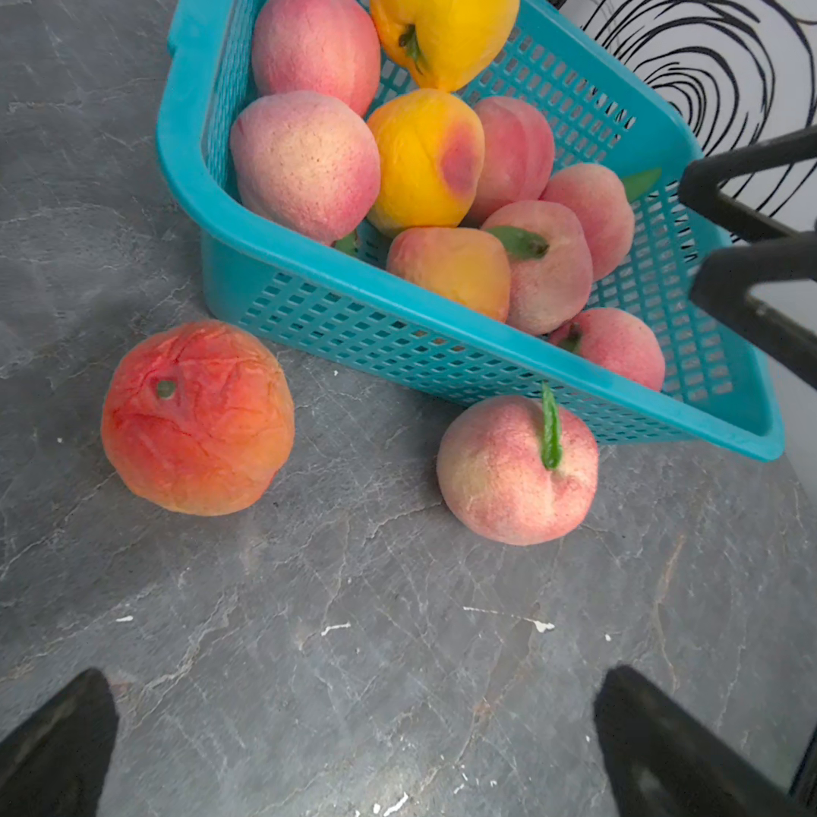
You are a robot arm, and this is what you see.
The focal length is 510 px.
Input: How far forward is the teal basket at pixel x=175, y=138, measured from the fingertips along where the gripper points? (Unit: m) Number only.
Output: 0.109
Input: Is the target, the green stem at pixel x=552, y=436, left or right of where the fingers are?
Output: right
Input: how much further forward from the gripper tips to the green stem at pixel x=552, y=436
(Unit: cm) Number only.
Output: 15.2
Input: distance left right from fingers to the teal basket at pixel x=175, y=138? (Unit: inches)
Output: left by 2.1
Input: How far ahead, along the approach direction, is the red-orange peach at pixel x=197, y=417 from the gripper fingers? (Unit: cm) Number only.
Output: 8.9
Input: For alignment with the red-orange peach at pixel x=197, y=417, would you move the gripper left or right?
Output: left
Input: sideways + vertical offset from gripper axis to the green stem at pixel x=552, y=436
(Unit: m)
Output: right by 0.097 / down by 0.038
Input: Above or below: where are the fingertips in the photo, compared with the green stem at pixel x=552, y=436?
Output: below
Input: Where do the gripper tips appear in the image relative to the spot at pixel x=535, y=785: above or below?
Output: above
